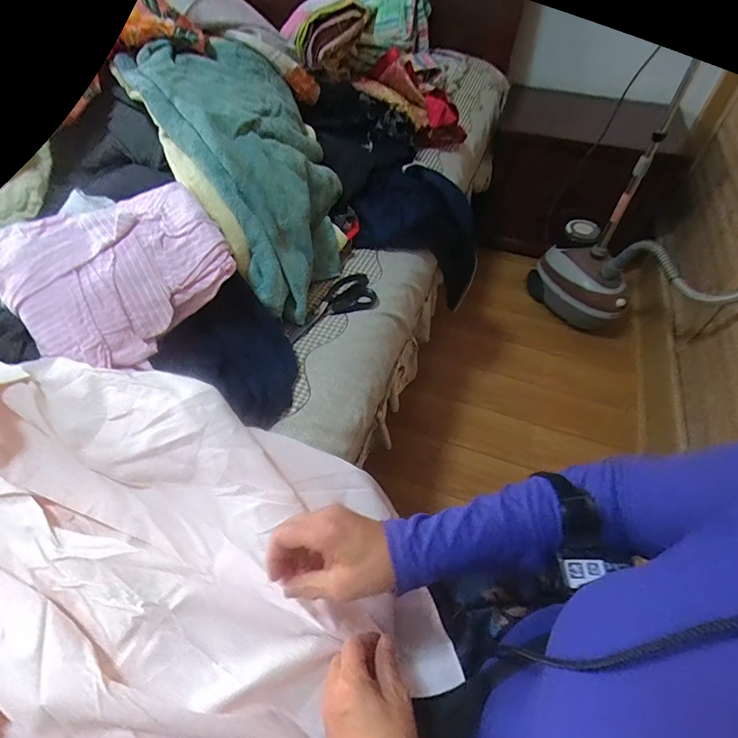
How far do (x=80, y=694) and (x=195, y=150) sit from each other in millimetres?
642

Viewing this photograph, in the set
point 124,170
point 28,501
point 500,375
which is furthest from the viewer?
point 500,375

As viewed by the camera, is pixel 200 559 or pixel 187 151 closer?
pixel 200 559

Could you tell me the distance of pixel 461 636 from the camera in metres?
0.467

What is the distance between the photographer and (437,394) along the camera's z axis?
3.950 ft

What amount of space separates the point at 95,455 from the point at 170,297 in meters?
0.218

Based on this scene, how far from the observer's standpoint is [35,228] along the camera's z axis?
0.573 meters

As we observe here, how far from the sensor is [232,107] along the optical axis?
0.679 meters

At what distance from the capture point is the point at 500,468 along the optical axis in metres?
1.093

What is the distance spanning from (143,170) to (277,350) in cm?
45.3

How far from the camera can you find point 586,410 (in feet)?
3.972

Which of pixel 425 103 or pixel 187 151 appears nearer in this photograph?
pixel 187 151

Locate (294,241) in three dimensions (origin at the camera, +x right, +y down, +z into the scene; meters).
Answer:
(-0.119, -0.203, 0.676)

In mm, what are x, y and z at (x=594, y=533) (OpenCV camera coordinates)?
(208, 152, 392)

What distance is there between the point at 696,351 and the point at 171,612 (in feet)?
3.985

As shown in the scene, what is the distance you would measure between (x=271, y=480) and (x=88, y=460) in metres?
0.218

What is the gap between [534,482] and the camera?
0.417m

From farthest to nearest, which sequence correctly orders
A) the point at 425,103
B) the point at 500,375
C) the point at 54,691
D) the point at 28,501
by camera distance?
the point at 500,375
the point at 425,103
the point at 28,501
the point at 54,691

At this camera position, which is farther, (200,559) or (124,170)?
(124,170)

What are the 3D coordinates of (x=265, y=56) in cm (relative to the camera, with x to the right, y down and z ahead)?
(-20.5, -61.7, 83.8)

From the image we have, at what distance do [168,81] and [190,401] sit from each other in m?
0.529

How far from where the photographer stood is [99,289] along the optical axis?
550 mm

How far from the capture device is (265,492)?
0.480 m
